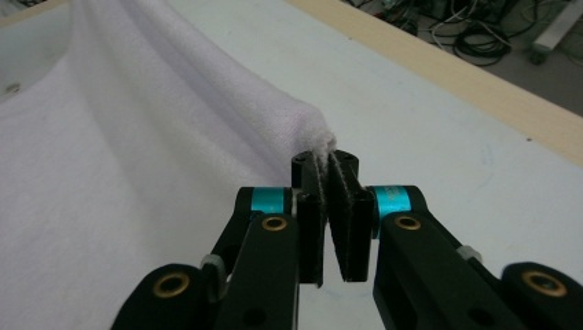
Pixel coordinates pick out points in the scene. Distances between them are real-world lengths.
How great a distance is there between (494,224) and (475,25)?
150.0cm

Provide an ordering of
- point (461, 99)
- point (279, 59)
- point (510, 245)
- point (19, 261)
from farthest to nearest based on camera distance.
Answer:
point (279, 59) > point (461, 99) > point (19, 261) > point (510, 245)

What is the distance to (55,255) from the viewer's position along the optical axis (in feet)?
0.723

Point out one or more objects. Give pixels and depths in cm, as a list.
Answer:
- towel [125, 153]: 27.0 cm

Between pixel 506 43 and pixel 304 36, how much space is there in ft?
4.358

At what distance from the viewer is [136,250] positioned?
21.6 centimetres

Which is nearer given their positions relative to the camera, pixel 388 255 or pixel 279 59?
pixel 388 255

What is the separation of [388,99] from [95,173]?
27.3cm

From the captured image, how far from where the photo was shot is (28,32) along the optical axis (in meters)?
0.420

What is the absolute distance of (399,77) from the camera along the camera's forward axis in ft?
0.971

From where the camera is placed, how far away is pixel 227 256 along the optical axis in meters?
0.072

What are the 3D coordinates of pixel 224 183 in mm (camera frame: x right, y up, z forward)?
(-52, -15, 234)

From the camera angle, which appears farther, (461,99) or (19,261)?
(461,99)

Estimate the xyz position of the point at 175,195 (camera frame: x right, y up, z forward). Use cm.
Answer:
(-9.3, -2.5, 23.9)

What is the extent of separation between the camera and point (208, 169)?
9.45 inches

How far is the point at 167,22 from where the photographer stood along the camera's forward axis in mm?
232

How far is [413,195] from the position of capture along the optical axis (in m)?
0.083

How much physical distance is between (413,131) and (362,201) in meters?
0.199
